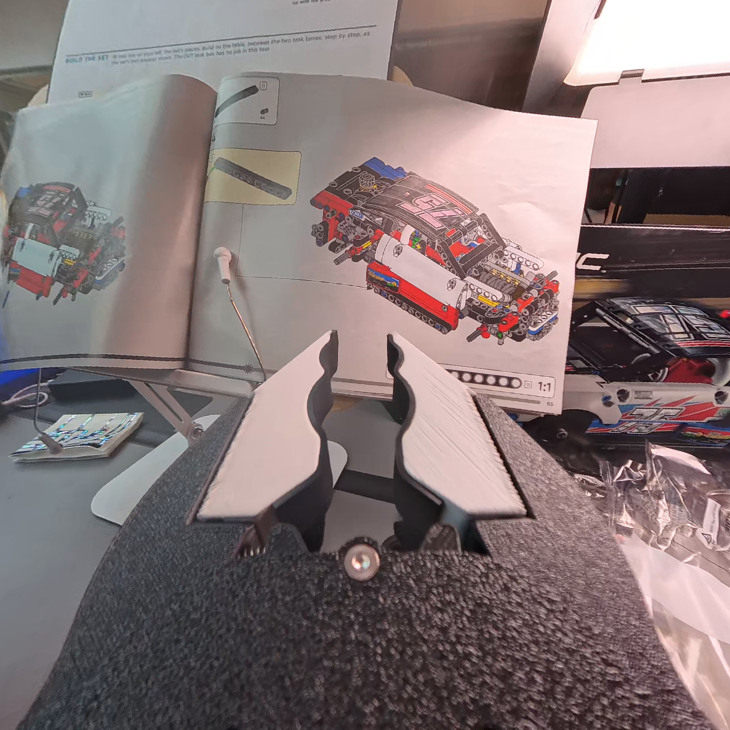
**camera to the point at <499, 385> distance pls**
200 mm

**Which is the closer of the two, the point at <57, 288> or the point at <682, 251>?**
The point at <57, 288>

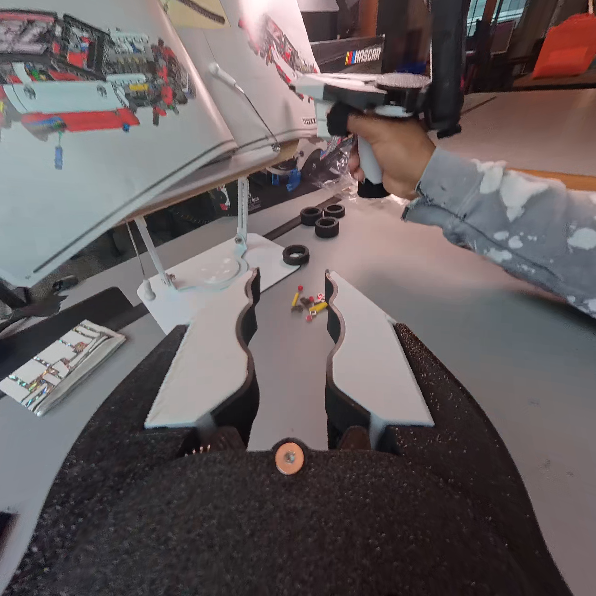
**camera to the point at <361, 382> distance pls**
72 mm

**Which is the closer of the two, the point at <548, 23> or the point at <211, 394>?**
The point at <211, 394>

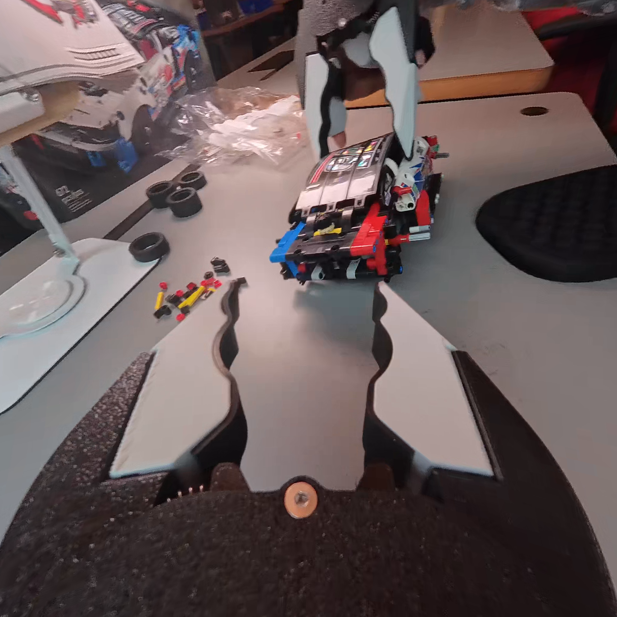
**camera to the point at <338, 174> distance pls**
249 mm

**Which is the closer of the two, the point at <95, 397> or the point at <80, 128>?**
The point at <95, 397>

